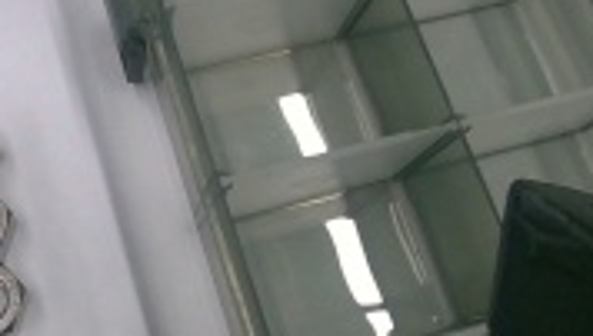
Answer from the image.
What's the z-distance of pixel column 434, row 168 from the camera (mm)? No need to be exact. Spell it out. Two hundred eight millimetres.
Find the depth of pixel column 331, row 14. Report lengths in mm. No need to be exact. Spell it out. Two hundred nineteen millimetres.
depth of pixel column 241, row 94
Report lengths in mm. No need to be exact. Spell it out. Two hundred twenty-five millimetres.
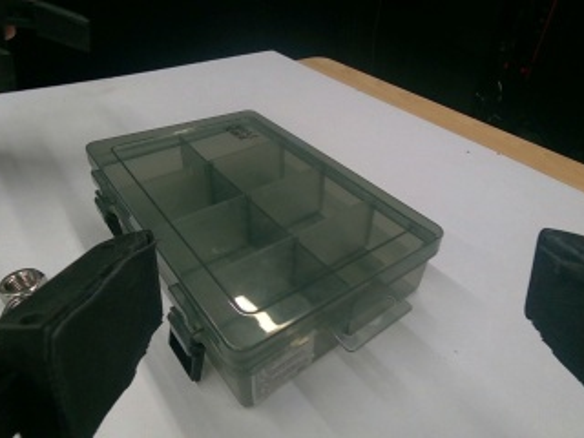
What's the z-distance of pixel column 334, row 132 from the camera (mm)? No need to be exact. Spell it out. Four hundred fourteen millimetres.
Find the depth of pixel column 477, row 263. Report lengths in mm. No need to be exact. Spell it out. Two hundred sixty-four millimetres.
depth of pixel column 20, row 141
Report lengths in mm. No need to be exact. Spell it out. Three hundred seventy-seven millimetres.
